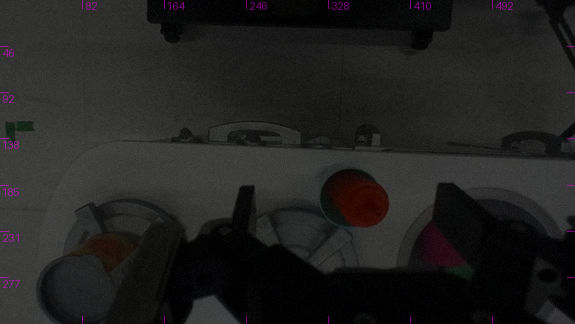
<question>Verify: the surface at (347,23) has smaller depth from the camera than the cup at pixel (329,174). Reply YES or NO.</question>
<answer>NO</answer>
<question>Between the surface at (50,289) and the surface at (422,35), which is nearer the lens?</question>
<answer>The surface at (50,289)</answer>
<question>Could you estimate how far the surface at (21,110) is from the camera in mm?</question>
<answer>817 millimeters</answer>
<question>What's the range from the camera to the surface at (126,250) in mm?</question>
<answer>305 millimeters</answer>
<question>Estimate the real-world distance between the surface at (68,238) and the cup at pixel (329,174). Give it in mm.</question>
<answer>278 millimeters</answer>
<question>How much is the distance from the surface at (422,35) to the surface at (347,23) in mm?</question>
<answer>167 millimeters</answer>
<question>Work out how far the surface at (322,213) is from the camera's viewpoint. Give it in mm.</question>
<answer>310 millimeters</answer>
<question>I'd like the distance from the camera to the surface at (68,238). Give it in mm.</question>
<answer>345 millimeters</answer>
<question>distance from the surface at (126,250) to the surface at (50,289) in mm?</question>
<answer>63 millimeters</answer>
